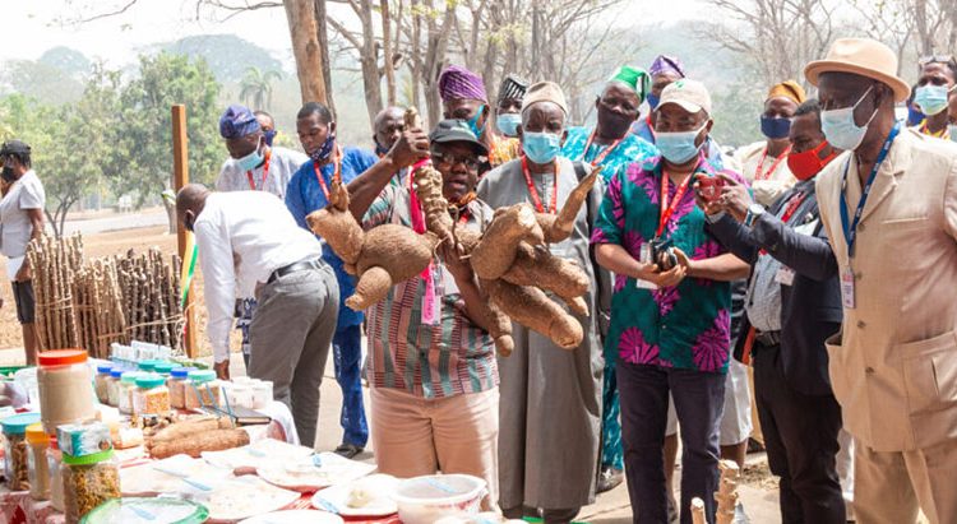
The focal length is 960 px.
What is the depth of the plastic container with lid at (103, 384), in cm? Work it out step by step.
Opposite edges: (103, 364), (101, 403)
Real size ≈ 15.1 cm
Apparent size = sqrt((103 - 101)^2 + (403 - 364)^2) = 39 px
Distance from the camera = focal length * real size / apparent size = 960 * 15.1 / 39 = 371.7 cm
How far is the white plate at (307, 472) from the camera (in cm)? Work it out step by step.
Opposite edges: (267, 482), (372, 465)
Real size ≈ 29.5 cm
Apparent size = sqrt((372 - 267)^2 + (482 - 465)^2) = 106 px
Distance from the camera = focal length * real size / apparent size = 960 * 29.5 / 106 = 267.2 cm
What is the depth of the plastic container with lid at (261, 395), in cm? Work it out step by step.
Opposite edges: (259, 379), (259, 409)
Real size ≈ 10.7 cm
Apparent size = 409 - 379 = 30 px
Distance from the camera = focal length * real size / apparent size = 960 * 10.7 / 30 = 342.4 cm
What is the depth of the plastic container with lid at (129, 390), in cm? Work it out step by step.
Opposite edges: (131, 371), (123, 414)
Real size ≈ 15.5 cm
Apparent size = sqrt((131 - 123)^2 + (414 - 371)^2) = 44 px
Distance from the camera = focal length * real size / apparent size = 960 * 15.5 / 44 = 338.2 cm
